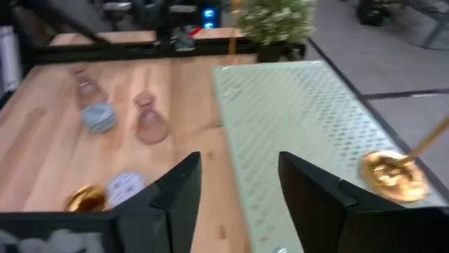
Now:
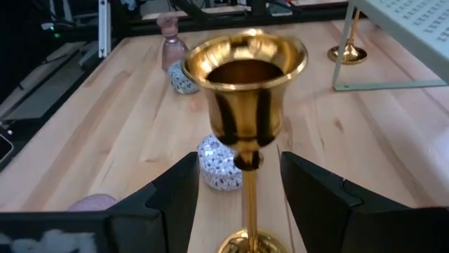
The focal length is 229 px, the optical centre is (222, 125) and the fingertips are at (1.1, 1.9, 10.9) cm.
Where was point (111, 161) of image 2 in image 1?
[31, 203]
